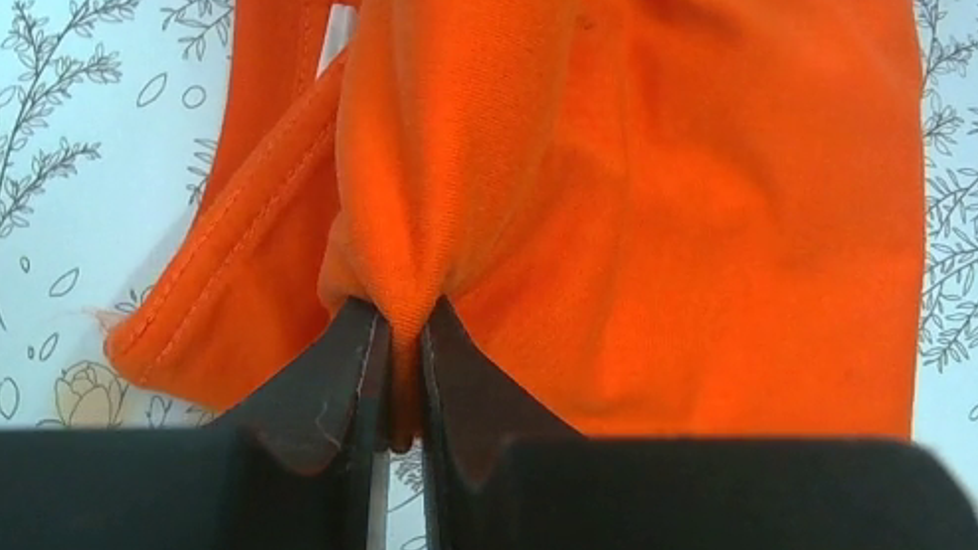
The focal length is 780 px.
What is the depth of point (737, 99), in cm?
19.3
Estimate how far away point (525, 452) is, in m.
0.039
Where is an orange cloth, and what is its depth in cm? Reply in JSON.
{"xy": [614, 117], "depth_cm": 18.4}
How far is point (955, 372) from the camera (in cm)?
22.3
